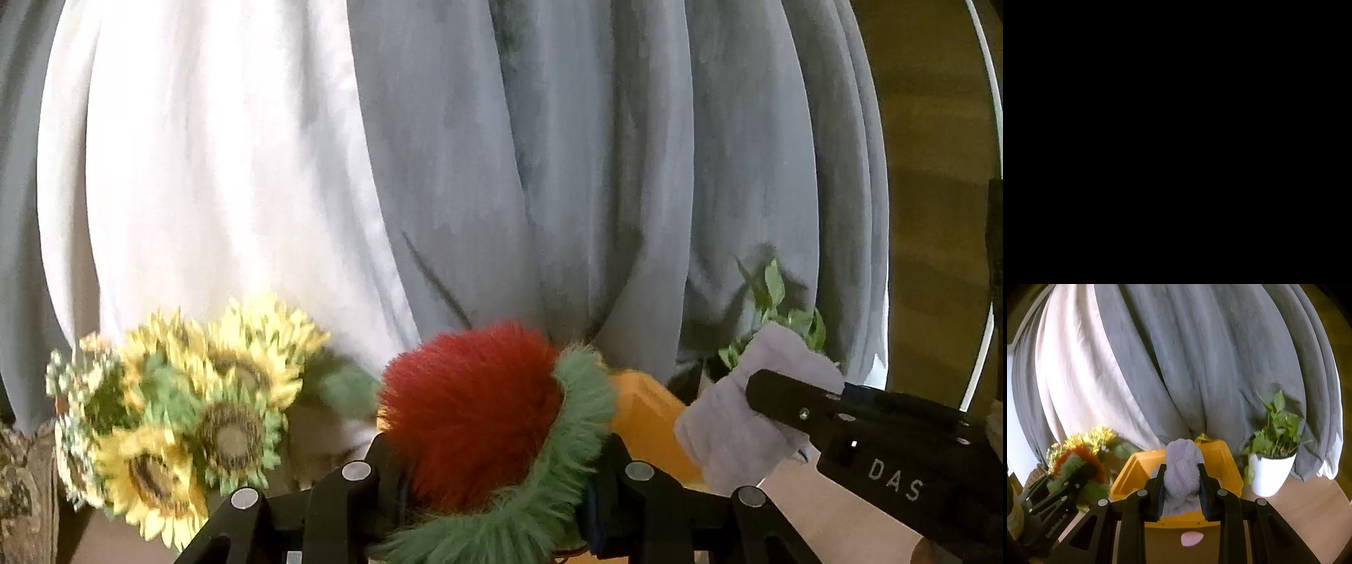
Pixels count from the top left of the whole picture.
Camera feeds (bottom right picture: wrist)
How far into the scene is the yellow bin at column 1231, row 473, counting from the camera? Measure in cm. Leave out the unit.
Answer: 25.7
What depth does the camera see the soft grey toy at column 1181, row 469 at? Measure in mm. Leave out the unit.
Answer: 102
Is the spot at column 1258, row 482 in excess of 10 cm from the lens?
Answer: yes
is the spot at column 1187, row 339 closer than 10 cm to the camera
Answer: no
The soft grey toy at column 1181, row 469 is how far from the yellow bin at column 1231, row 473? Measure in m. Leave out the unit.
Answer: 0.196
